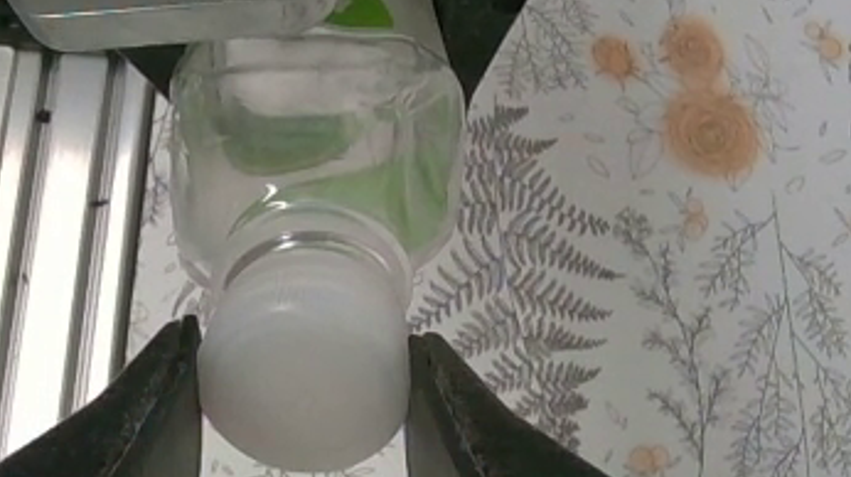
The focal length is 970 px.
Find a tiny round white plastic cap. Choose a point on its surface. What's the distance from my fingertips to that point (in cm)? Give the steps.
Where the fingertips would meet: pixel (308, 352), depth ≈ 14.9 cm
Tiny round white plastic cap: pixel (306, 335), depth ≈ 13.4 cm
Ahead = object depth - fingertip depth = 13.4 - 14.9 = -1.5 cm
Right of the fingertips ≈ 0.0 cm
Down from the fingertips ≈ -0.4 cm
Distance = √(ahead² + right² + down²) = √((-1.5)² + 0.0² + (-0.4)²) = 1.6 cm
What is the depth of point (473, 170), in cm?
43.3
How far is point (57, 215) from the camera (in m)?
0.420
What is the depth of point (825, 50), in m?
0.458
